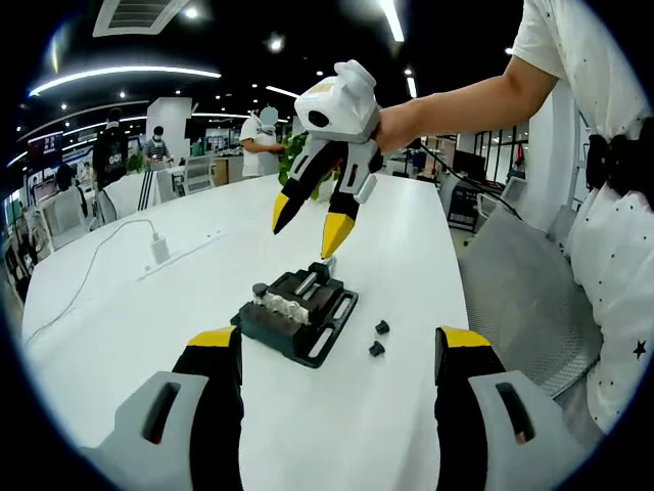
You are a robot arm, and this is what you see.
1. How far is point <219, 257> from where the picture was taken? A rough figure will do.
Point <219, 257> sits about 17 inches away.
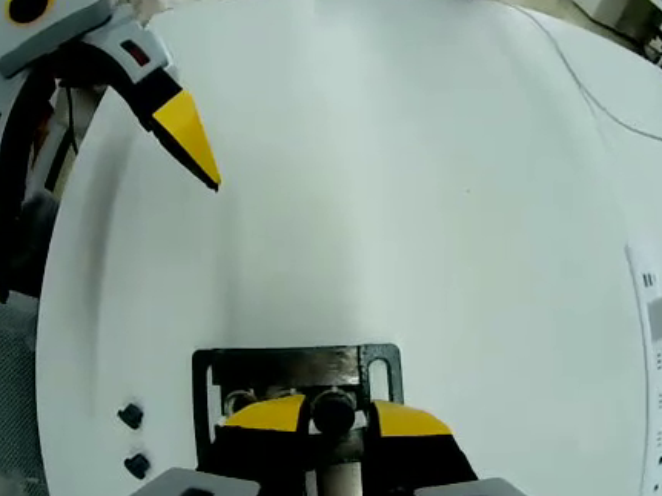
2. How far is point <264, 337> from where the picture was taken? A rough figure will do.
Point <264, 337> sits about 8 inches away.
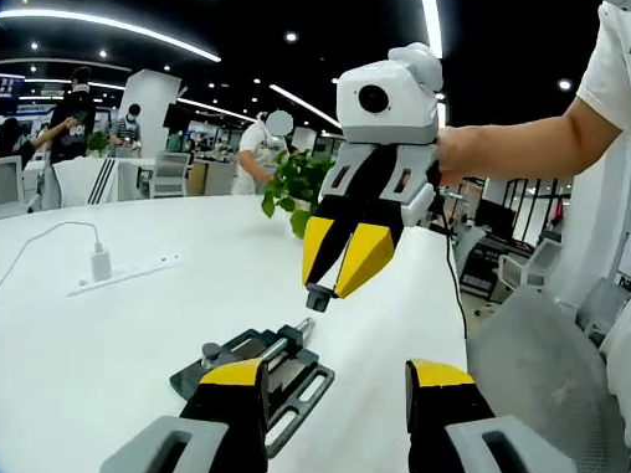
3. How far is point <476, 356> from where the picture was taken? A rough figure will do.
Point <476, 356> sits about 14 inches away.
